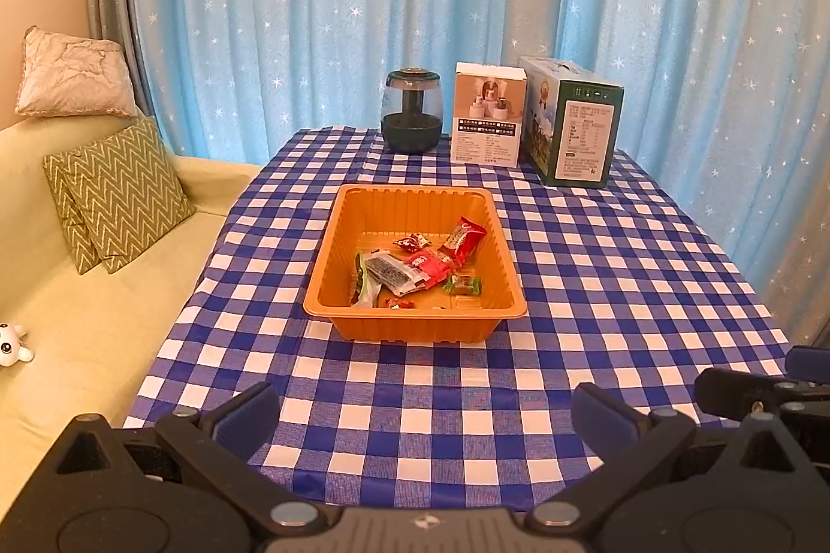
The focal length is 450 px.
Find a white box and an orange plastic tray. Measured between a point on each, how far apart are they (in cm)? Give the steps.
White box: pixel (489, 94), depth ≈ 78.0 cm
Orange plastic tray: pixel (369, 215), depth ≈ 63.3 cm
Offset across the image ≈ 32.1 cm
Depth offset = 78.0 − 63.3 = 14.7 cm
Straight-line distance = √(offset across the image² + depth offset²) = √(32.1² + 14.7²) = 35.3 cm
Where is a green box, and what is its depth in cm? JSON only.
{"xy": [572, 112], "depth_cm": 71.2}
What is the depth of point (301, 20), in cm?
106.0
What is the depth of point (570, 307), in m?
0.534
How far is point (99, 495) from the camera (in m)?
0.053
